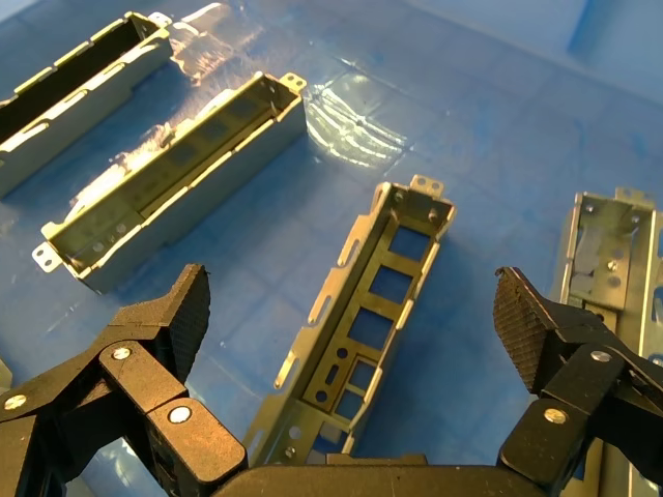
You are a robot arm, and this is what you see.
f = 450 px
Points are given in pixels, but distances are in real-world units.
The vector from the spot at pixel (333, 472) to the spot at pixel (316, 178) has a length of 28.0 cm.
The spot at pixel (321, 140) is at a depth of 35.4 cm.
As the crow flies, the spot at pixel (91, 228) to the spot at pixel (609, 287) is 33.4 cm.
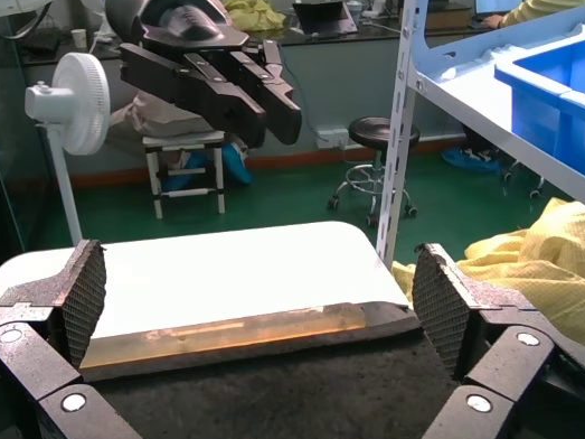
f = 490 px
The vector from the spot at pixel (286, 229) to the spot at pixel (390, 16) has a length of 241.8 cm.
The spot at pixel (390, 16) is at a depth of 286.1 cm.
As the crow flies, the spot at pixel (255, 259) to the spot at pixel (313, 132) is 217.9 cm.
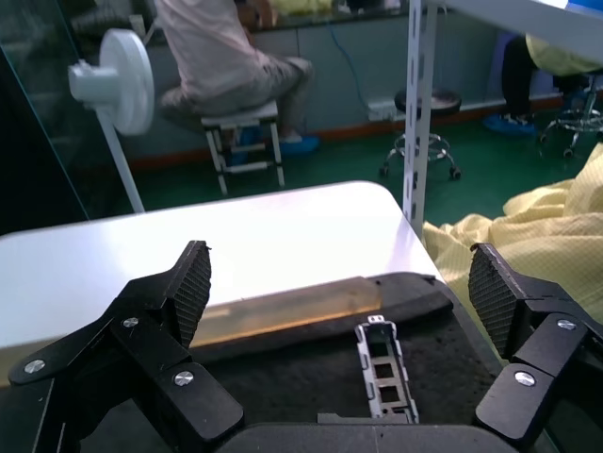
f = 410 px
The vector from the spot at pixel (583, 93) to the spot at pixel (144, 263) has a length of 302.2 cm.
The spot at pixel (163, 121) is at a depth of 242.9 cm.
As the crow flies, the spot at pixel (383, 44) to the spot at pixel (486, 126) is 90.7 cm.
